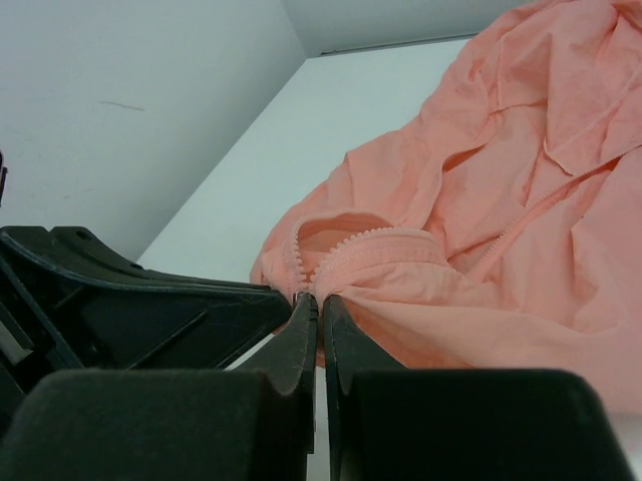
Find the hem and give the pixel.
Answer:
(319, 298)

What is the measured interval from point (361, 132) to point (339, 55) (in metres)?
0.306

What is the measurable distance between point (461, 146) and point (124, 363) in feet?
1.409

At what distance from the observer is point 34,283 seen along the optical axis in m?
0.161

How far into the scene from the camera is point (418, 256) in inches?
6.98

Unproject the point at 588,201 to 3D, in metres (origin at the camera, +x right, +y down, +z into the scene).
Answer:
(0.230, -0.036, 0.341)

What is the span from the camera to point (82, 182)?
0.665m

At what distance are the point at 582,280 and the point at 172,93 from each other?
735 mm

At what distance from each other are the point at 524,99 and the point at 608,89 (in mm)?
89

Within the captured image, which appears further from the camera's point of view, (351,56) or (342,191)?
(351,56)

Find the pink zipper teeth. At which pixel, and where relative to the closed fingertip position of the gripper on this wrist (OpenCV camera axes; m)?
[368, 233], offset (0.020, -0.027, 0.022)

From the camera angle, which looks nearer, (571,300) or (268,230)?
(571,300)

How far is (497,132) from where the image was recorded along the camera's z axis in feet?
1.529

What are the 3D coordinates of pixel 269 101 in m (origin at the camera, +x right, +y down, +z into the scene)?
(-0.131, -0.328, 0.911)

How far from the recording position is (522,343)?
0.726ft

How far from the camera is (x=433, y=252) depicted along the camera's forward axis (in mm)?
184

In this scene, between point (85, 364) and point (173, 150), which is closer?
point (85, 364)

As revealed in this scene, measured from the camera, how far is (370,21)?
0.775 m

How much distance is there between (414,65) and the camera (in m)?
0.656
